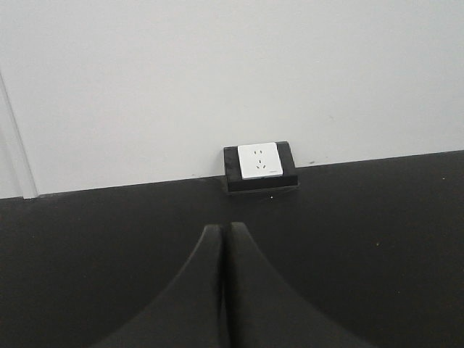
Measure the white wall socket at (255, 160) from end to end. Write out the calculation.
True size ≈ 8.5 cm
Opposite edges: (239, 162), (279, 158)
Size in pixels = sqrt((279 - 239)^2 + (162 - 158)^2) = 40 px
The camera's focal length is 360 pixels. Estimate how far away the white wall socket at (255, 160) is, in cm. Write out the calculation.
Distance from the camera = focal length * true size / size in pixels = 360 * 8.5 / 40 = 76.5 cm
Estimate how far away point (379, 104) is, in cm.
78.5
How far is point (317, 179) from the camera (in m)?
0.761
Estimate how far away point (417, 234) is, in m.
0.555
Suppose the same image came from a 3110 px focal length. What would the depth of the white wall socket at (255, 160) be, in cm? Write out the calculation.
Distance from the camera = focal length * true size / size in pixels = 3110 * 8.5 / 40 = 660.9 cm
